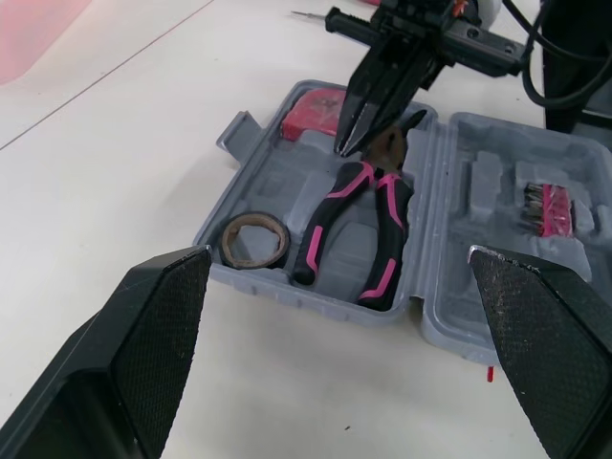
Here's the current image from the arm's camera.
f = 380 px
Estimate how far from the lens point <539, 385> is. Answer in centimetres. It's 7.1 centimetres away.
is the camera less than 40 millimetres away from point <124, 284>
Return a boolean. false
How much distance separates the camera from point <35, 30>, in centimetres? It's 37.2 centimetres away.
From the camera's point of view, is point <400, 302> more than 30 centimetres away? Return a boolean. false
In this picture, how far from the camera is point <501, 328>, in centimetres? It's roughly 8.7 centimetres from the lens.
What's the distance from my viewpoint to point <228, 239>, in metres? The depth is 0.224 metres.
